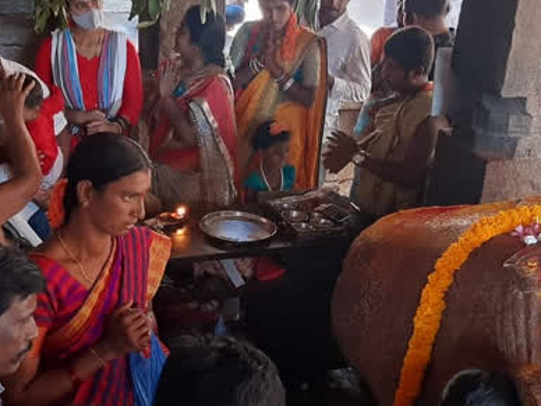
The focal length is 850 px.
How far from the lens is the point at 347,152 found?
4872 mm

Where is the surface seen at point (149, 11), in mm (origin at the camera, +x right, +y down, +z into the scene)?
(-501, -791, 3558)

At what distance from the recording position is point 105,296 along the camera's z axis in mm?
2881

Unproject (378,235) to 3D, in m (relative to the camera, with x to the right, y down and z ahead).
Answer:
(0.47, 0.14, 3.72)

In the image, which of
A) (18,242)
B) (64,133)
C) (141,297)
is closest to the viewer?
(141,297)

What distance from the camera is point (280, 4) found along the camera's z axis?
556 centimetres

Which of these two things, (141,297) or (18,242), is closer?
(141,297)

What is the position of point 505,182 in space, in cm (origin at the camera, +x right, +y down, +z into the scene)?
(118, -10, 428)

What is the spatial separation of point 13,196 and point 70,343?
0.76 metres

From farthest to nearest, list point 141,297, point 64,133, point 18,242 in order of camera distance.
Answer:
point 64,133 → point 18,242 → point 141,297

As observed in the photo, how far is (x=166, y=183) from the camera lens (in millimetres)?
5340

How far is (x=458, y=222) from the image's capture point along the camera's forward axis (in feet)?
11.4

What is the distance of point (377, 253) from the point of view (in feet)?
11.9

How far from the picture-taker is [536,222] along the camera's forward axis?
3291mm

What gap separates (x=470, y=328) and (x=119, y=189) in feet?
4.41

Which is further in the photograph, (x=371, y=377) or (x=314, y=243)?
(x=314, y=243)

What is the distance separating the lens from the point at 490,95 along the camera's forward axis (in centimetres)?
417

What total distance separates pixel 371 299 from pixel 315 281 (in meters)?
0.94

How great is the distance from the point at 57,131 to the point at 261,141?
1.52 meters

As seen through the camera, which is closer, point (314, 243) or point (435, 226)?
point (435, 226)

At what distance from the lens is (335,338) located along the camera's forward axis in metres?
3.89

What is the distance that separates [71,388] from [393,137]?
2.68 metres

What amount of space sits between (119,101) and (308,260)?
169 centimetres
